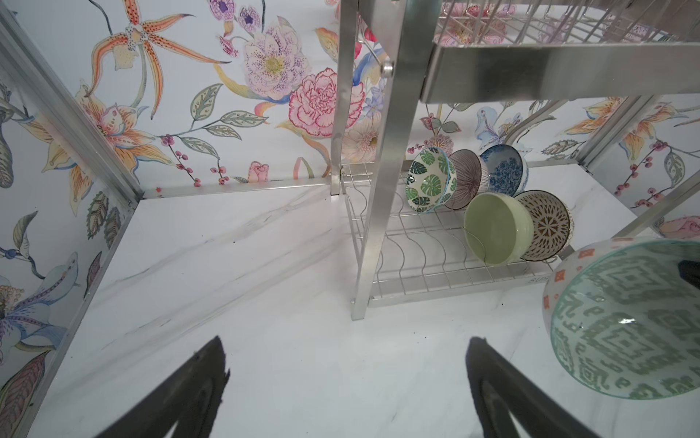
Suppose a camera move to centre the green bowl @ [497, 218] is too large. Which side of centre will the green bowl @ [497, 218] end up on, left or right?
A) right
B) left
B) left

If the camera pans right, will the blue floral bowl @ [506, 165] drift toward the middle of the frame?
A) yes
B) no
A) yes

